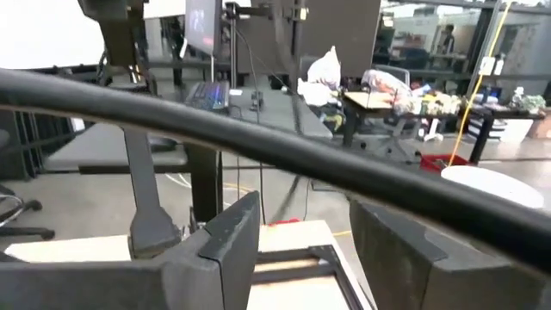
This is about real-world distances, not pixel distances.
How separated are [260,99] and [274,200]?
1.329m

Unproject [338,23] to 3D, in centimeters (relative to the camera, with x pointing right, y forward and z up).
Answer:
(61.6, 295.0, 140.7)

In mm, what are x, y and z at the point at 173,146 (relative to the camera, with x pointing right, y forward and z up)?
(-323, 835, 27)

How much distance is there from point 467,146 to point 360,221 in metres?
3.889

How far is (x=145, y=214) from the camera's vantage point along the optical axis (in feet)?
1.613

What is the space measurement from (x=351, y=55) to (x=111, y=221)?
2786mm

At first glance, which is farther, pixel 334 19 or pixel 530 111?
pixel 334 19

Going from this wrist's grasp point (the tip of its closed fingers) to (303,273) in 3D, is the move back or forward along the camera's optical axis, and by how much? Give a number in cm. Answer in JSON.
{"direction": "forward", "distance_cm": 48.5}

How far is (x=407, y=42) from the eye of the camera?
3.453 meters

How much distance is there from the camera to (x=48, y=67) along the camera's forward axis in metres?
2.182

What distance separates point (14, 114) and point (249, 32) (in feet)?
7.032

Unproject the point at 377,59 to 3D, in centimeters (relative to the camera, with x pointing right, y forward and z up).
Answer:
(121.0, 347.4, 120.3)

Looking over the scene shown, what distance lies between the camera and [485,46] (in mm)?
3477

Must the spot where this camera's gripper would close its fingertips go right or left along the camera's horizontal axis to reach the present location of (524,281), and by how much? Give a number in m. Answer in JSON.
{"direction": "right", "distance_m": 0.023}

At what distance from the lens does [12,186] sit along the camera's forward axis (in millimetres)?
2171

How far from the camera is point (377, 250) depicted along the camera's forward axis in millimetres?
81

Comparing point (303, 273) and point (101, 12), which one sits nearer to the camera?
point (101, 12)

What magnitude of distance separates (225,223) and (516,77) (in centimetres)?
469.0

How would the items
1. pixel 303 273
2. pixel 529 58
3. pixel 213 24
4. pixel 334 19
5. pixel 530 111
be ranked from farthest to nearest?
1. pixel 529 58
2. pixel 334 19
3. pixel 530 111
4. pixel 213 24
5. pixel 303 273

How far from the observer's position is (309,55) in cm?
302.4

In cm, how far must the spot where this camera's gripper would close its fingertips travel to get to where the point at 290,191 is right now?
220.7

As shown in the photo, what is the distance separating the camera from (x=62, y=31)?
87.17 inches

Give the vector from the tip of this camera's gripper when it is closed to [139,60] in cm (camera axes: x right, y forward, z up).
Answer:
(-23.6, 32.9, 16.9)

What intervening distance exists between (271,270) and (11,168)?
2.656 metres

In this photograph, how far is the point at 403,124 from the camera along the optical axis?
9.585 ft

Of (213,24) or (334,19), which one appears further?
(334,19)

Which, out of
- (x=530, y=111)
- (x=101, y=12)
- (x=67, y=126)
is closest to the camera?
(x=101, y=12)
